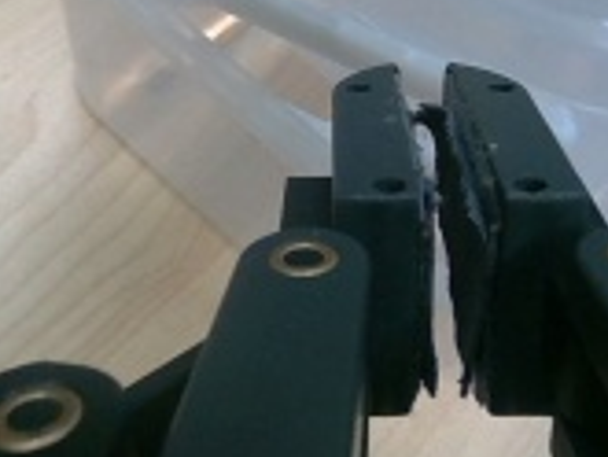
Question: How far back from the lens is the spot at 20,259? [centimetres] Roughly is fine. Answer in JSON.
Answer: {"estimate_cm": 26}

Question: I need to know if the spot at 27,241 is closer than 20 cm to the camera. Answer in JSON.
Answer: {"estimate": false}

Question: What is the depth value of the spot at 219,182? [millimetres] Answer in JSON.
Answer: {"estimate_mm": 266}

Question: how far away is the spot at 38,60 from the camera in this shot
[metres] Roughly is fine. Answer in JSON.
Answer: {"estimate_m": 0.28}

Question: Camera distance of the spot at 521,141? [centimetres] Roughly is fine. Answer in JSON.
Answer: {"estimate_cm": 9}

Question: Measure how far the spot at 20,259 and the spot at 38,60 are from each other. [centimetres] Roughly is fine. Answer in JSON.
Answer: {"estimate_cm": 7}

